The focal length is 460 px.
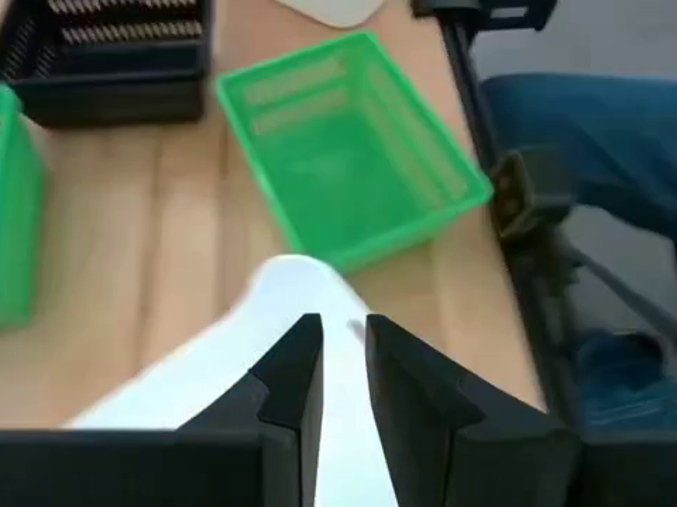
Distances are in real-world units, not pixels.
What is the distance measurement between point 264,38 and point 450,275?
0.26m

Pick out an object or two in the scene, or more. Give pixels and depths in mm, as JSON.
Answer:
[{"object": "green basket", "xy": [349, 148], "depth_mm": 345}, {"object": "white basket", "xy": [205, 379], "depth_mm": 223}]

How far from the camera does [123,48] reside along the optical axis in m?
0.38

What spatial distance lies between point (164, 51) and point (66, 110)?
0.10 m

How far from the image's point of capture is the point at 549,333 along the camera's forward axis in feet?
0.92

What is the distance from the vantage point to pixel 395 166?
12.88 inches

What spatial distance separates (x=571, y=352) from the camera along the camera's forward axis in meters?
0.28

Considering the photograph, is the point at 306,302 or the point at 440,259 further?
the point at 440,259

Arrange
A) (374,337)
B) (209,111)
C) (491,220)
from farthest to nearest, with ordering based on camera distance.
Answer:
(209,111), (491,220), (374,337)

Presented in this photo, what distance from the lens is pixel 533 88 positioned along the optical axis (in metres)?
0.41

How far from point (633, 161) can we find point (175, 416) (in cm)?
39.3

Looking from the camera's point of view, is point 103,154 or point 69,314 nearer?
point 69,314

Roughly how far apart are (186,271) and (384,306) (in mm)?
132

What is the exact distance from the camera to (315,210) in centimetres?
32.1

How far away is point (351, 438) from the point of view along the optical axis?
0.25m

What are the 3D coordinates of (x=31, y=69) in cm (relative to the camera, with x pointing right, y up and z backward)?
(-23.9, 14.4, -33.6)

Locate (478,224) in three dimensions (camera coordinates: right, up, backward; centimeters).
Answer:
(9.5, 2.0, -32.2)

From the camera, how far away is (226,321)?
22.5 centimetres
